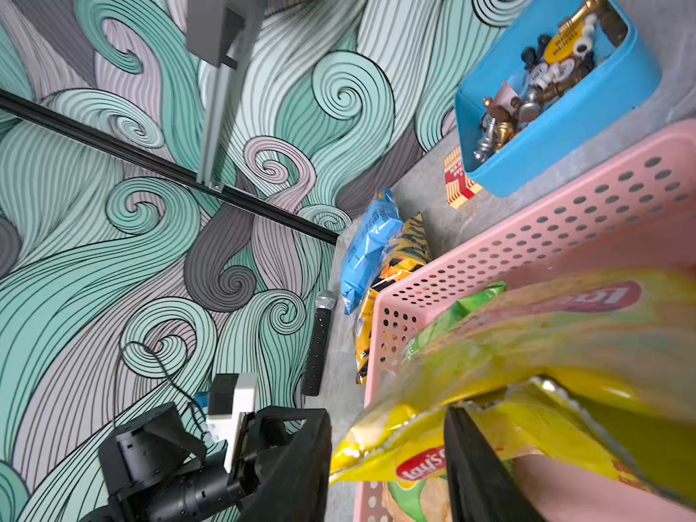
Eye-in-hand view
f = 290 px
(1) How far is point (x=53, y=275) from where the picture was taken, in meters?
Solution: approximately 0.662 meters
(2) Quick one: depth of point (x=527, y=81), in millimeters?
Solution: approximately 360 millimeters
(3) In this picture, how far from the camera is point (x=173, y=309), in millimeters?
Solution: approximately 736 millimeters
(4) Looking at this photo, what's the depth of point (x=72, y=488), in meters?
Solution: approximately 0.585 meters
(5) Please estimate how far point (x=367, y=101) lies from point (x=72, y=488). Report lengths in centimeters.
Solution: approximately 84.3 centimeters
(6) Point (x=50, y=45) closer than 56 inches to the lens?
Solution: yes
